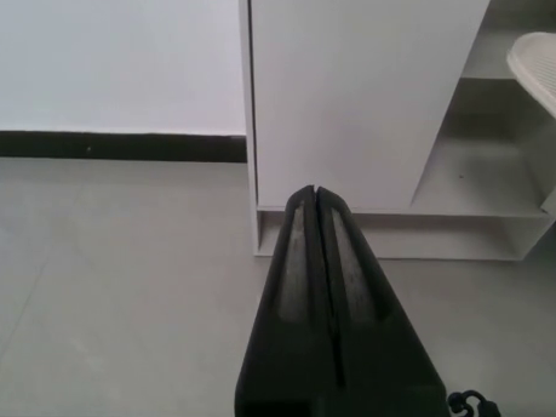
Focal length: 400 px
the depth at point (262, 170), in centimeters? 51.0
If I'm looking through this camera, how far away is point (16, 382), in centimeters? 52.9
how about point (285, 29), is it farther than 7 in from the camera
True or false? True
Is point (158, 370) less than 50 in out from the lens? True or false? True
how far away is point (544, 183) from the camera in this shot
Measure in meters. 0.581
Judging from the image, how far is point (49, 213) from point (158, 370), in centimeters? 36.6
